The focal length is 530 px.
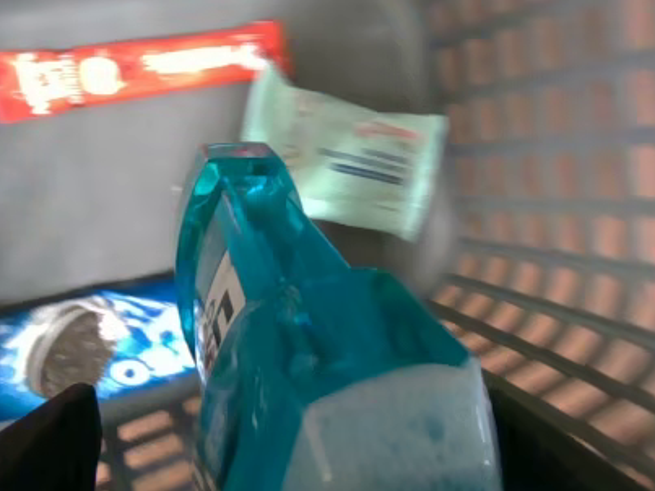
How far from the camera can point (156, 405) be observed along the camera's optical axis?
11.15 inches

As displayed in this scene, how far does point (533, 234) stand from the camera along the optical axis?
33.3cm

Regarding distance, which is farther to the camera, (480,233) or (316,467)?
(480,233)

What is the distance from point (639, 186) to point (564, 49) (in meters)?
0.078

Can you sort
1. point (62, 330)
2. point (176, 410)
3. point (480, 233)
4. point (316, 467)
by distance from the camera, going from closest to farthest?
1. point (316, 467)
2. point (62, 330)
3. point (176, 410)
4. point (480, 233)

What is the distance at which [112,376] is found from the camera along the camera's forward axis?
0.874 feet

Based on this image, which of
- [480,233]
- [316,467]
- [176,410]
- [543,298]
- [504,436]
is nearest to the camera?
[316,467]

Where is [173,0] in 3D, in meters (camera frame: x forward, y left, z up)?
(0.276, 0.084, 0.133)

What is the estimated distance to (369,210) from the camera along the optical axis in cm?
32.9

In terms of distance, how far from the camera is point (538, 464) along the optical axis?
0.074 meters

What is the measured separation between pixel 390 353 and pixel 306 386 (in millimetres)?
12

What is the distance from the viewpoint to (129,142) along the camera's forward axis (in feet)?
0.901

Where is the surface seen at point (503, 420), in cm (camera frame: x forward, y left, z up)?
(8.3, -2.6, -2.6)

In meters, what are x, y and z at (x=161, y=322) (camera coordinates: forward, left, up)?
(0.276, 0.089, -0.041)

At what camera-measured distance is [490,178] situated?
34.9 cm

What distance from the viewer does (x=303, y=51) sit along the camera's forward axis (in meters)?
0.315

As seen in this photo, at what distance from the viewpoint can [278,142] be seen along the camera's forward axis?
11.56 inches

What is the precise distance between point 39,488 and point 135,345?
0.206 meters

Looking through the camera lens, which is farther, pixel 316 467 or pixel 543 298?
pixel 543 298

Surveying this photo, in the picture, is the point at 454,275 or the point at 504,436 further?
the point at 454,275

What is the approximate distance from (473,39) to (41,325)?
288mm

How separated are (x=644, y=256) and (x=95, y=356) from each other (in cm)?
28.3
